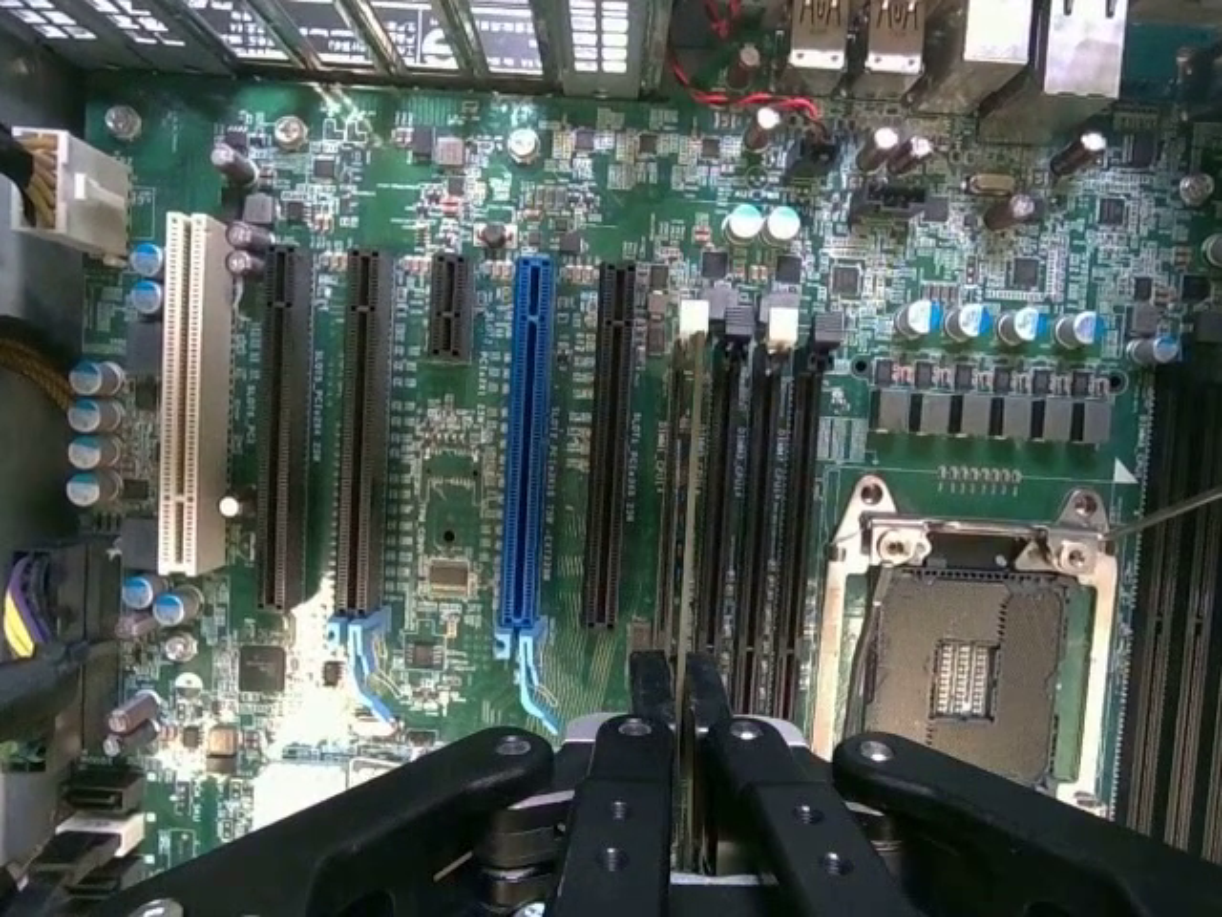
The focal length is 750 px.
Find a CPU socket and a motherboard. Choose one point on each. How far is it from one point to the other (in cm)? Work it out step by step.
CPU socket: pixel (965, 669), depth ≈ 19.3 cm
Motherboard: pixel (449, 516), depth ≈ 19.0 cm
Gap across the image ≈ 13.8 cm
Depth gap = 19.3 - 19.0 = 0.3 cm
Distance = sqrt(gap across the image^2 + depth gap^2) = sqrt(13.8^2 + 0.3^2) = 13.8 cm
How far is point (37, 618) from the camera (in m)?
0.154
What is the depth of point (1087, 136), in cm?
17.5
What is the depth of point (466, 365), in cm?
18.8
